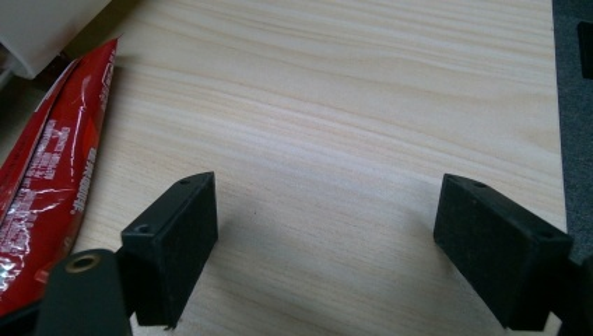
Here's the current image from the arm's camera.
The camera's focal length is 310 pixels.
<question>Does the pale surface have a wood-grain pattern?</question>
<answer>Yes, it does.</answer>
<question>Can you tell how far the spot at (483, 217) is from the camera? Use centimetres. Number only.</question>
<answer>7.0</answer>
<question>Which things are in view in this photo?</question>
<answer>A packet, gripper fingers, a wood-grain surface, part of a white object and a dark grey area.</answer>
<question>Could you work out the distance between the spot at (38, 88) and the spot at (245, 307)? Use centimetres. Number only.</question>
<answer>13.0</answer>
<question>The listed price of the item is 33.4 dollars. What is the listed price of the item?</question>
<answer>The listed price of the item is 33.4 dollars.</answer>
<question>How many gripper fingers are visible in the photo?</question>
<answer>Two gripper fingers.</answer>
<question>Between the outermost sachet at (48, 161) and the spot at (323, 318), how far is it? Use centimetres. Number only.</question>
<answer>10.6</answer>
